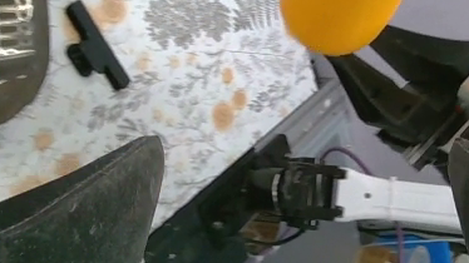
Query: From the wrist camera's view, on which side of the gripper, left or right, could another object sit while sharing the black clip's side?
Result: left
Query: If a left-to-right scan line sweeps across the photo, does it pass the gripper before or after the black clip?
Result: after
